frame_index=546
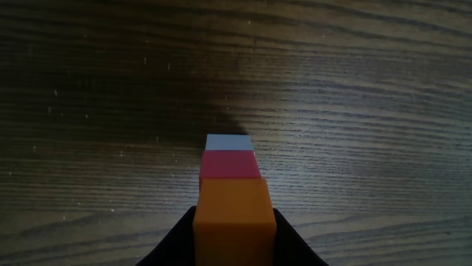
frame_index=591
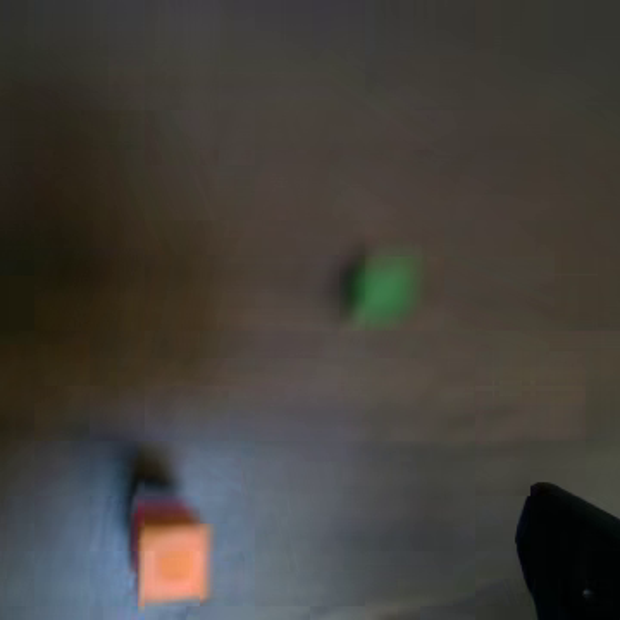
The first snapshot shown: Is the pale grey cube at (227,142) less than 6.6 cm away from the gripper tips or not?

yes

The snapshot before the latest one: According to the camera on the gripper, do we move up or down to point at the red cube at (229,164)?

up

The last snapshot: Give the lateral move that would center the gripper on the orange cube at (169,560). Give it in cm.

left by 3.6 cm

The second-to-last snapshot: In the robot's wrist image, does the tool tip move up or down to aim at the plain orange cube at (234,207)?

up

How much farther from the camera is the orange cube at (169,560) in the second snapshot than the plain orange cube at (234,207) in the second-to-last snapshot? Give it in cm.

15.0 cm

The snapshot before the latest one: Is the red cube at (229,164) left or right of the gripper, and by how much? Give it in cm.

left by 0.2 cm

